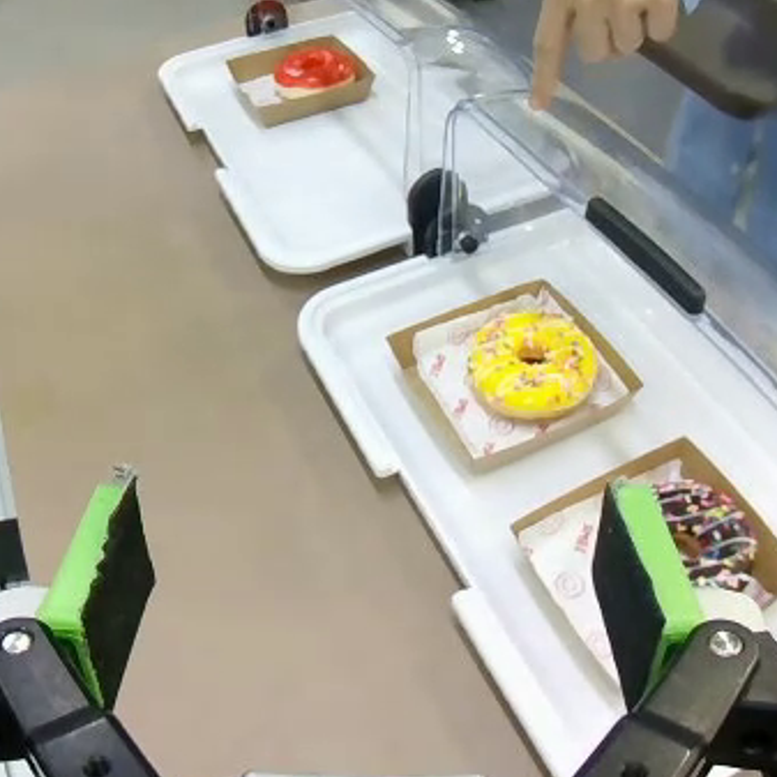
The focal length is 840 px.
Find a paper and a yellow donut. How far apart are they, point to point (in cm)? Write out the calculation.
Paper: at (439, 349), depth: about 62.9 cm
Yellow donut: at (531, 363), depth: about 60.4 cm
Gap in the image plane: about 6.7 cm
Depth gap = 62.9 - 60.4 = 2.5 cm
Total distance = sqrt(gap in the image plane^2 + depth gap^2) = sqrt(6.7^2 + 2.5^2) = 7.2 cm
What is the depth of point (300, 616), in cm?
48.9
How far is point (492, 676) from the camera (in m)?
0.428
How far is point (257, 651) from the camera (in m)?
0.473
